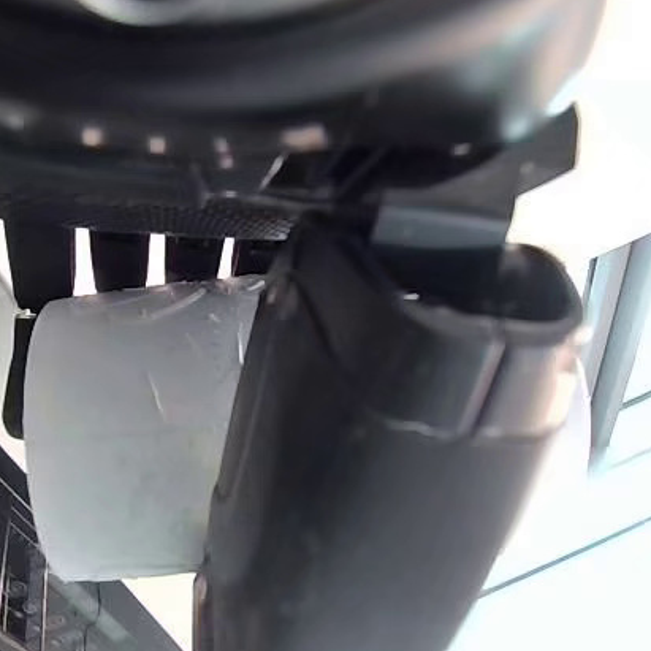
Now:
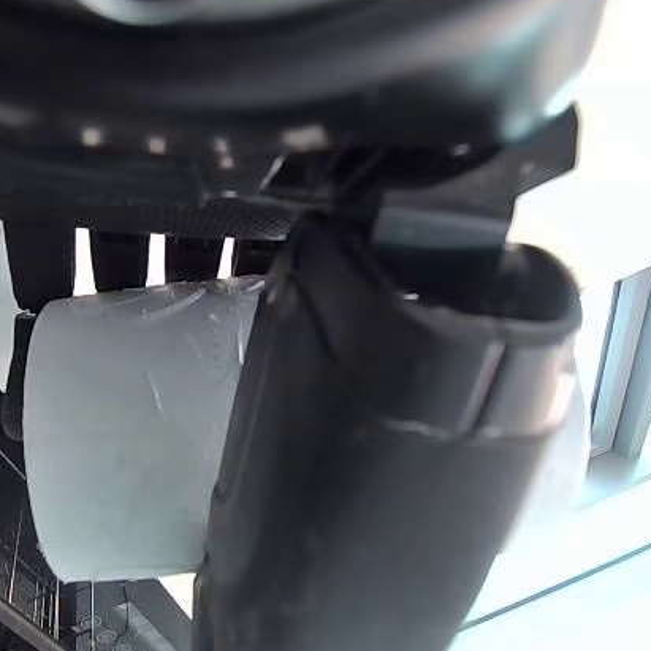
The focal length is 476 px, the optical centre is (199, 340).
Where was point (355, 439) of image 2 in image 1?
on the gripper
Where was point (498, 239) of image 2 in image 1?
on the gripper
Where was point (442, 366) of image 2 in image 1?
on the gripper
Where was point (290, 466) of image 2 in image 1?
on the gripper
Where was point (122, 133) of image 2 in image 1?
on the gripper
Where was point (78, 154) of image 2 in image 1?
on the gripper
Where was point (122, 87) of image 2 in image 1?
on the gripper
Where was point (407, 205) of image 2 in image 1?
on the gripper
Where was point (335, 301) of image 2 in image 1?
on the gripper
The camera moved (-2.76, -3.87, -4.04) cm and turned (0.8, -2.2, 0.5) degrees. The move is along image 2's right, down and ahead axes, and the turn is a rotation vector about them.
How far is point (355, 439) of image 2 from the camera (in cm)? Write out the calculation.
In image 1: it moves with the camera, so can't triangulate
Depth ~ 5.4 cm
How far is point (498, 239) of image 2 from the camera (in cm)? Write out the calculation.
In image 1: it moves with the camera, so can't triangulate
Depth ~ 5.4 cm
